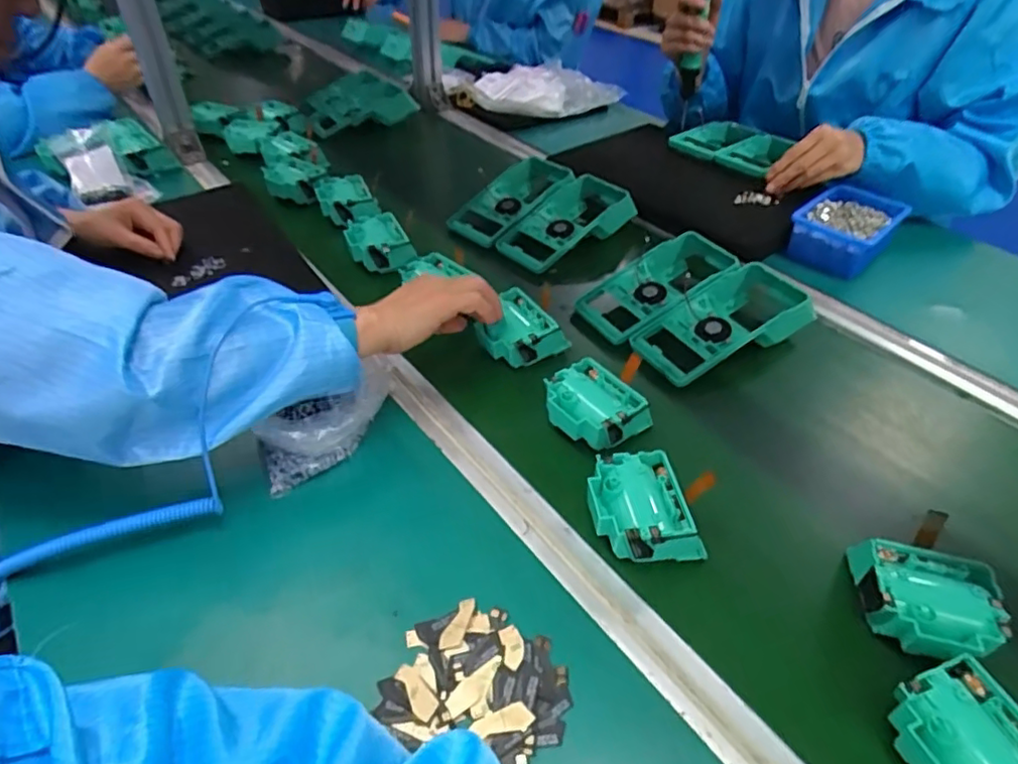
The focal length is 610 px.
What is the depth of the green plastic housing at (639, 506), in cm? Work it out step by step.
Endpoints: (597, 456), (706, 559)
Real size ~ 11.1 cm
Apparent size = sqrt((706 - 597)**2 + (559 - 456)**2) = 150 px
Depth = focal length * real size / apparent size = 610 * 11.1 / 150 = 45.1 cm
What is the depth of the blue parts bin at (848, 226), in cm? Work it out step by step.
Endpoints: (792, 214), (886, 246)
Real size ~ 12.8 cm
Apparent size = sqrt((886 - 792)**2 + (246 - 214)**2) = 99 px
Depth = focal length * real size / apparent size = 610 * 12.8 / 99 = 78.9 cm
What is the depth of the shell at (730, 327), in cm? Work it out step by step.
Endpoints: (643, 360), (793, 285)
Real size ~ 17.2 cm
Apparent size = sqrt((793 - 643)**2 + (360 - 285)**2) = 168 px
Depth = focal length * real size / apparent size = 610 * 17.2 / 168 = 62.5 cm
